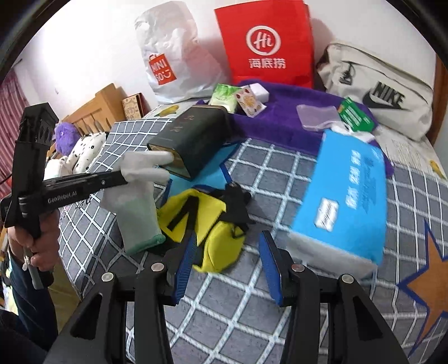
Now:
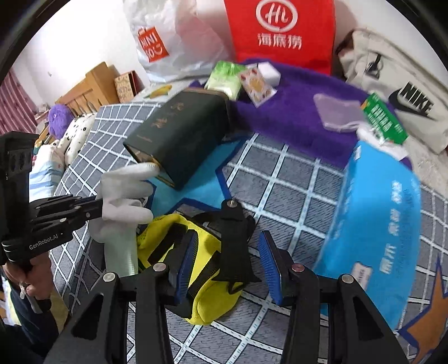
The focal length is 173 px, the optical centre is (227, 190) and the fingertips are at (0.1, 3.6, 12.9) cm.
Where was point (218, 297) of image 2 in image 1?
[224, 240]
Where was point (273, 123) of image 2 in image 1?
[263, 128]
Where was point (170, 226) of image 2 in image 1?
[186, 198]
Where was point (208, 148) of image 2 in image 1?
[213, 150]
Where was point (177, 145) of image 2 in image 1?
[192, 143]
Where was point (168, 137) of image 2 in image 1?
[185, 137]
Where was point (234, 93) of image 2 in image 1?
[232, 108]
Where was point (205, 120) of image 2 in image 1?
[212, 126]
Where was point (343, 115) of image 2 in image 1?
[320, 117]
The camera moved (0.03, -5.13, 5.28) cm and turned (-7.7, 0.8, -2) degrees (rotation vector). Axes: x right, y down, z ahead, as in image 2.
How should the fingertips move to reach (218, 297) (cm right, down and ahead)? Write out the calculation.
Same point in image 1: (224, 240)
Lens distortion: too large to triangulate
Estimated depth: about 11.1 cm
Right of the camera: about -0.7 cm
Down from the camera: about 7.9 cm
Offset = (right, down, depth) - fingertips = (-0.7, 7.9, 11.1) - (0.1, 3.6, 12.9) = (-0.8, 4.3, -1.8) cm
Between the fingers? no
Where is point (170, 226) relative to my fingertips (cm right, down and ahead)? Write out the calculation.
Same point in image 1: (186, 198)
Lens distortion: small
With the camera's turn undone = (186, 198) rotated by (7.7, -0.8, 2) degrees = (183, 173)
Shift in y = 173 - 226 = -53 px
Pixels from centre = 173 - 190 = -17 px
Depth = (focal length * move down - pixels from centre * move ahead) / shift = (173 * (-5.13) - (-17) * 5.28) / (-53) = (-887.49 - (-89.76)) / (-53) = -797.73 / (-53) = 15.1 cm
Right of the camera: about -5.3 cm
Down from the camera: about 3.3 cm
Offset = (right, down, depth) - fingertips = (-5.3, 3.3, 15.1) - (0.1, 3.6, 12.9) = (-5.4, -0.3, 2.2) cm
Between the fingers? no
